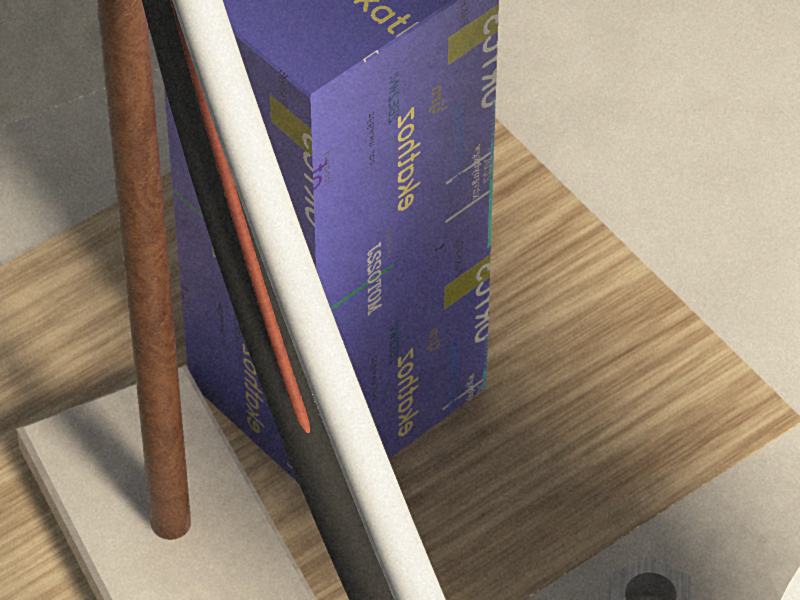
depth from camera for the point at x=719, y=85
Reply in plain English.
That's 122.5 centimetres.

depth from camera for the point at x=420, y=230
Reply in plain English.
That's 103.9 centimetres.

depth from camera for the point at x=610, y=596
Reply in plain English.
That's 107.1 centimetres.

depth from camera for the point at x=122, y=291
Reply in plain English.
That's 116.4 centimetres.

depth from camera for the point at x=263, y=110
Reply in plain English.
That's 97.6 centimetres.

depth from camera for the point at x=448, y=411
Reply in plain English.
That's 112.9 centimetres.

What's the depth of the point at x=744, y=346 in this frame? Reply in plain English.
Estimated at 115.0 centimetres.

